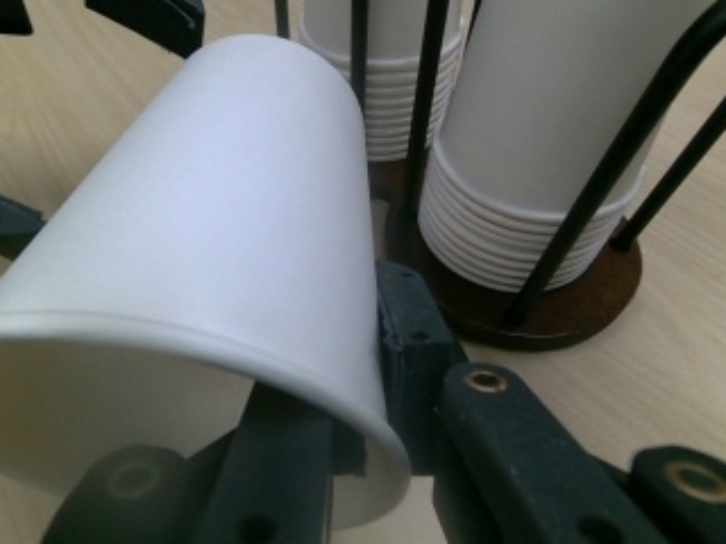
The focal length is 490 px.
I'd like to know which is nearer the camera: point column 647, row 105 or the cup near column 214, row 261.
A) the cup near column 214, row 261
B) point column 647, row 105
A
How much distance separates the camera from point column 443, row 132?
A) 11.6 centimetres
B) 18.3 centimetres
B
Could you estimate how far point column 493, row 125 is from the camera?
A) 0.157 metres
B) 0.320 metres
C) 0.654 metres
A
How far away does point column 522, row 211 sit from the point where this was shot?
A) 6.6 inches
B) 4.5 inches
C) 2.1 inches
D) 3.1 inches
A
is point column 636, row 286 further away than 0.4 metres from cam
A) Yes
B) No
B
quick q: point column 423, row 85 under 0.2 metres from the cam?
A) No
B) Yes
B
